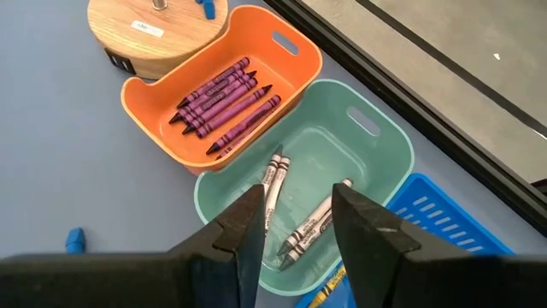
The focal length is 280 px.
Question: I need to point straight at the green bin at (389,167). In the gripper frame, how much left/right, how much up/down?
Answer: right by 3.4 inches, down by 1.5 inches

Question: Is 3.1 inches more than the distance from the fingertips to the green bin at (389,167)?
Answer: no

